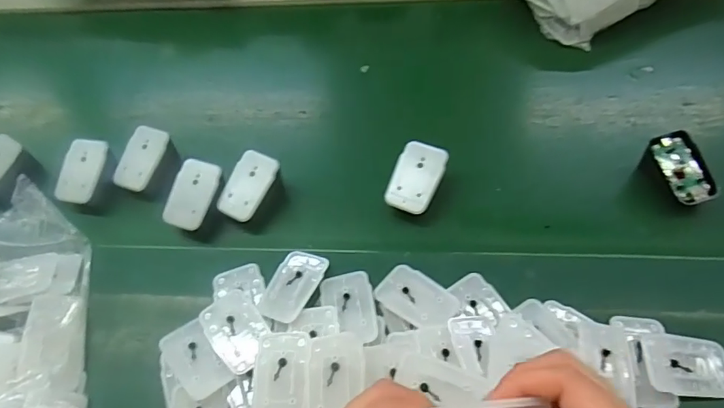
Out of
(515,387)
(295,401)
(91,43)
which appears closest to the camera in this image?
(515,387)

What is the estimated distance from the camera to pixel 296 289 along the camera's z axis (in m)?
0.418

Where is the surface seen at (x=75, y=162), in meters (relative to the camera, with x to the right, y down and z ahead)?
(-0.295, -0.043, 0.487)

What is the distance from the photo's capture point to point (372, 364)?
1.193 ft

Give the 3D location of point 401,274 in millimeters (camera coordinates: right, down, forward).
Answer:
(36, 64, 429)

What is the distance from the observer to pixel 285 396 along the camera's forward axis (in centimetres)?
35.7

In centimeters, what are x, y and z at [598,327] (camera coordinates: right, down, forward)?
(19.0, 9.9, 37.9)

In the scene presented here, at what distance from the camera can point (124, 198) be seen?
0.505 meters

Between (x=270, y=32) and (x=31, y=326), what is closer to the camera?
(x=31, y=326)

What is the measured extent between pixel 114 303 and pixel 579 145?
482mm

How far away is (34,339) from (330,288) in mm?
247

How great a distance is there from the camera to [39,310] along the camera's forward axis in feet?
1.325

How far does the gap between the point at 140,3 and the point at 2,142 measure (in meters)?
0.302

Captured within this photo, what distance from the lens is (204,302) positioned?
42.3cm

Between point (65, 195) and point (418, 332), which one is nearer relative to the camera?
point (418, 332)

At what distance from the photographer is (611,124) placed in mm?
501

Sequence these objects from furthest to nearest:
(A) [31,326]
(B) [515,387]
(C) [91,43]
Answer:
(C) [91,43] → (A) [31,326] → (B) [515,387]

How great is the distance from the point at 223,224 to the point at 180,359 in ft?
0.472

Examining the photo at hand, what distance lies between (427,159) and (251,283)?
7.99 inches

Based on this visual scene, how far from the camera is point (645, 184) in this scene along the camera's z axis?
0.472 meters

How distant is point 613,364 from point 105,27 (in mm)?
767

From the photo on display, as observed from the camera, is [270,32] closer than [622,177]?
No

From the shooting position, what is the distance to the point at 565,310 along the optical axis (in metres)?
0.400
